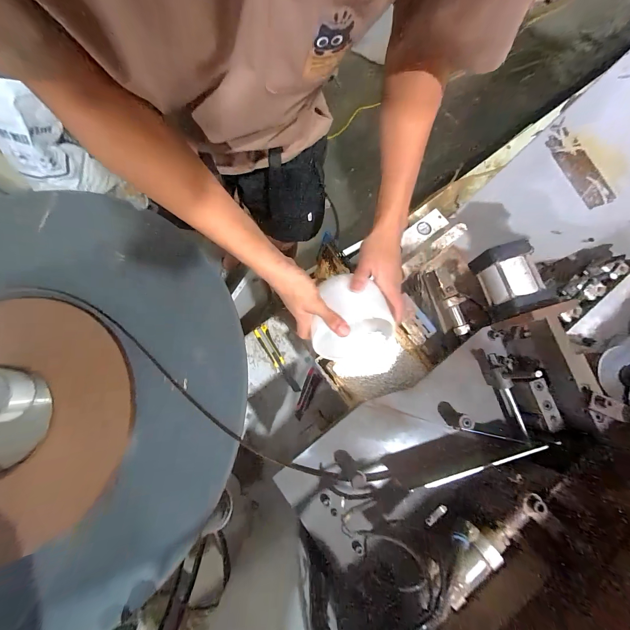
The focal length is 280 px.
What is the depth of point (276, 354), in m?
0.80
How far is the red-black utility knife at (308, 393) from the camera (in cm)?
78.5
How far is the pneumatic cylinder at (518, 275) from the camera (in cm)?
49.5
